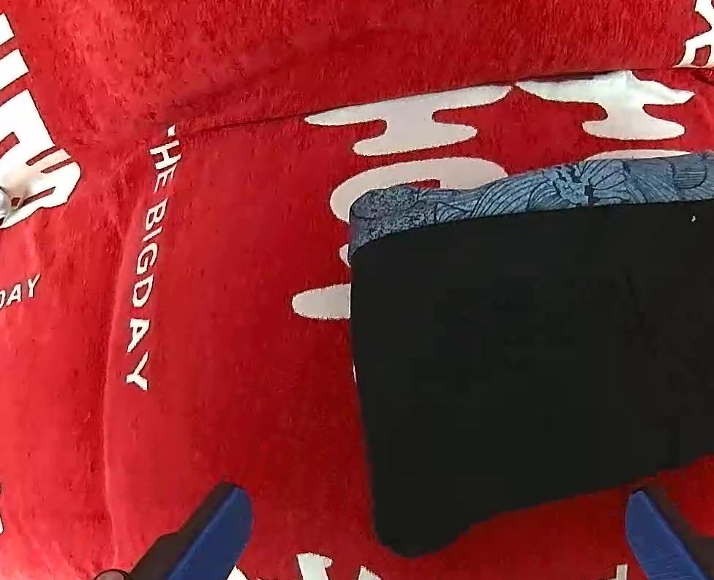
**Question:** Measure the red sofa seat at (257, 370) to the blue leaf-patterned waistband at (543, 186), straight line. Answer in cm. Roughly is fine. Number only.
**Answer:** 24

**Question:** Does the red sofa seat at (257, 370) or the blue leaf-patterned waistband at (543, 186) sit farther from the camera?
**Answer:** red sofa seat

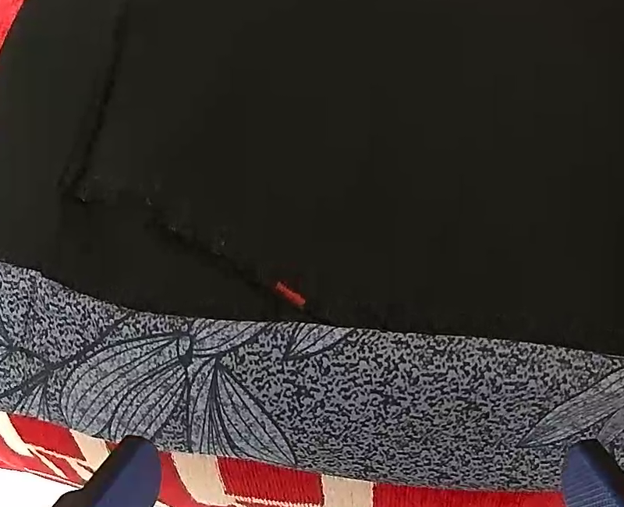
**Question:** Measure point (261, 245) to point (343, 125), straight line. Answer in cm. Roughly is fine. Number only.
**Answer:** 5

